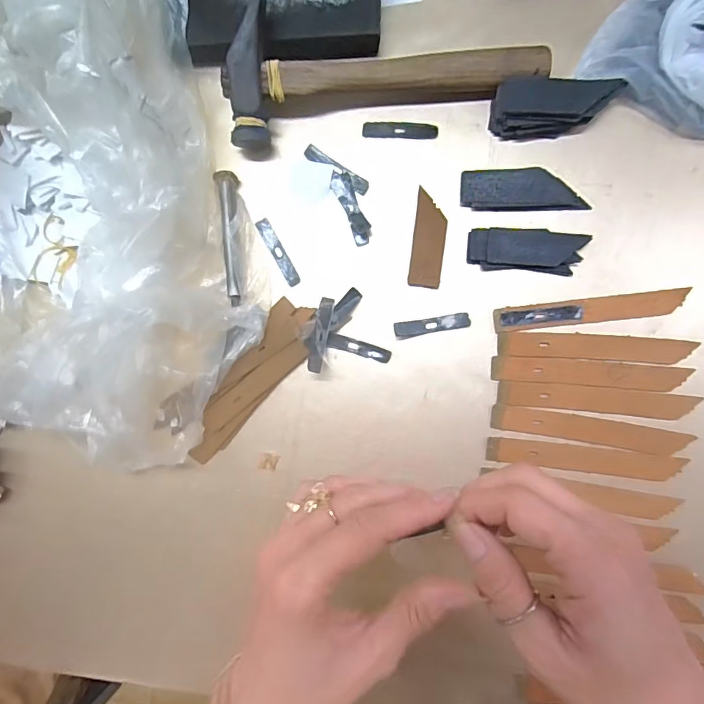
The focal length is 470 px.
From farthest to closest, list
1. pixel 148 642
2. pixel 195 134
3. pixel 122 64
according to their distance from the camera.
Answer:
pixel 148 642 > pixel 195 134 > pixel 122 64

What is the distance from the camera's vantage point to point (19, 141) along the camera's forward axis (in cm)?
33.1

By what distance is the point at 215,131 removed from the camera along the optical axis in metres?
0.345

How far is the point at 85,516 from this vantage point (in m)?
0.348

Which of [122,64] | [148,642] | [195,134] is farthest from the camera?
[148,642]

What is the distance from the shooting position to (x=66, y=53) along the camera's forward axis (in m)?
0.261

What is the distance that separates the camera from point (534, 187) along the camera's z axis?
1.040 ft

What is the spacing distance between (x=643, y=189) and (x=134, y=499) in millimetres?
415

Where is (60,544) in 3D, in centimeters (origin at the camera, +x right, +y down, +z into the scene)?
(-22.1, 14.6, 35.7)

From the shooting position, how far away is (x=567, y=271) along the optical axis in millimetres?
318

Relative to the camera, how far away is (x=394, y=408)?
1.082ft

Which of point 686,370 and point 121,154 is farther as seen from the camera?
point 686,370

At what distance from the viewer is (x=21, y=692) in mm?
474

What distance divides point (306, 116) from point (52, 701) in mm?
745

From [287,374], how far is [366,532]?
16.2 centimetres

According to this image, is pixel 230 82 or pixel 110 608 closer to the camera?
pixel 230 82

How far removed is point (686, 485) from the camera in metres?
0.307

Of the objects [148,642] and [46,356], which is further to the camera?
[148,642]

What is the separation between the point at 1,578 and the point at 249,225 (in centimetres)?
33.3

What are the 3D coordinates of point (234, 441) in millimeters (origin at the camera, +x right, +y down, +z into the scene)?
(-85, 65, 339)

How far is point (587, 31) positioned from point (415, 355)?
0.244 metres

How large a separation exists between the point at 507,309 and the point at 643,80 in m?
0.166

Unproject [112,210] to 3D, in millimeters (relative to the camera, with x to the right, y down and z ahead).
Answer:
(-149, -88, 292)
